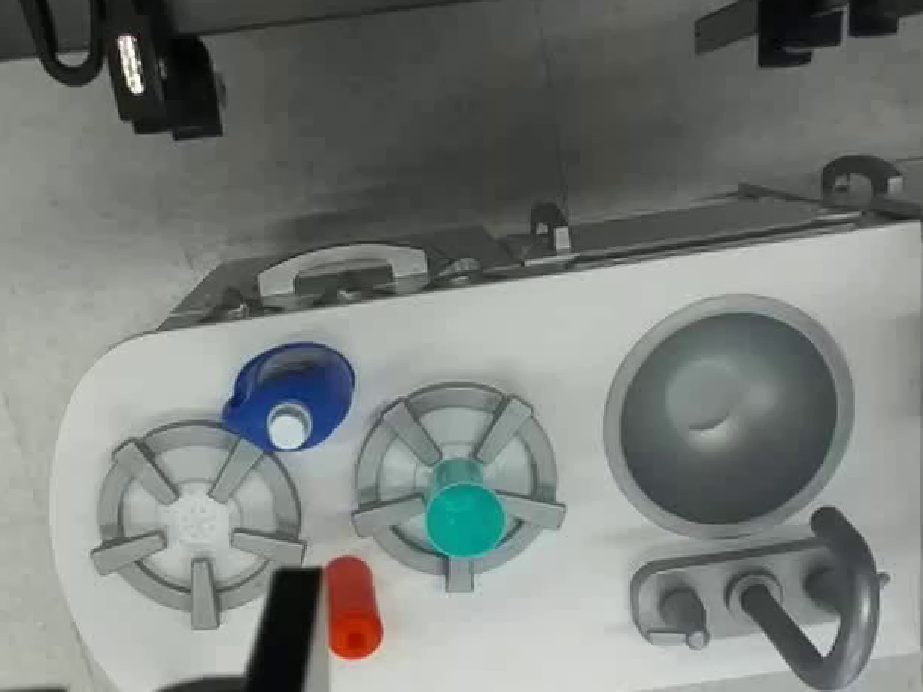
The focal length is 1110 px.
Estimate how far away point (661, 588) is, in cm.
75.9
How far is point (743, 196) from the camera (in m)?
1.088
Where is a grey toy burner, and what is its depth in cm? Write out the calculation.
Pixel: (457, 418)
Opposite edges: (373, 538), (538, 419)
Size in pixels = √((538 − 373)² + (538 − 419)²) = 203 px
Physical size ≈ 13.2 cm
Distance from the camera = focal length × physical size / size in pixels = 1110 × 13.2 / 203 = 72.2 cm
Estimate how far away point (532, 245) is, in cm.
81.3
